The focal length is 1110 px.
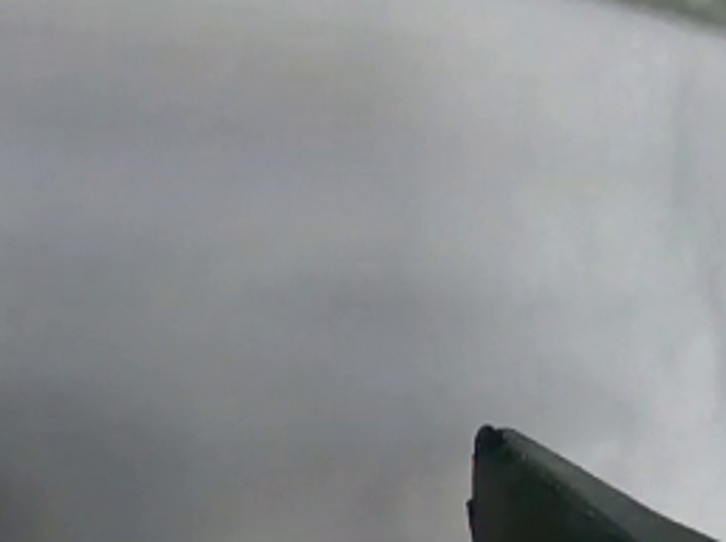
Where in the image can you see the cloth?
(156, 450)

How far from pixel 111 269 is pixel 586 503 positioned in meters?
0.081

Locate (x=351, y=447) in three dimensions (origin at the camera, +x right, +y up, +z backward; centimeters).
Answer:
(-0.2, -3.0, -19.0)

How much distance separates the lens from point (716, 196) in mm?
235

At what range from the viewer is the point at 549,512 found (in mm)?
119

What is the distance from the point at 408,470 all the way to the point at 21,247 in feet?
0.263

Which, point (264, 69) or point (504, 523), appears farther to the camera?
point (264, 69)

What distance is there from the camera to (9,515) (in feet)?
0.519

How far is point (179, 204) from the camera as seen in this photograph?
6.64 inches

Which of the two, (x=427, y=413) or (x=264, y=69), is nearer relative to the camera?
(x=264, y=69)

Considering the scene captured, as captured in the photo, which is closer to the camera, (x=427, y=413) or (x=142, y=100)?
(x=142, y=100)

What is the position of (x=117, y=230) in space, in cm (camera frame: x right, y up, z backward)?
(-3.7, 0.6, -16.3)

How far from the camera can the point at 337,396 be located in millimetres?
188

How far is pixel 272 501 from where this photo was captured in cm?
18.2

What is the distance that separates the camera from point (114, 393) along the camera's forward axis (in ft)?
0.543

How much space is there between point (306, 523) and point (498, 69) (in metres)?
0.086

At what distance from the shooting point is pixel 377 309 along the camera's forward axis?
0.191 meters

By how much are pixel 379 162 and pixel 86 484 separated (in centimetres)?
7.2
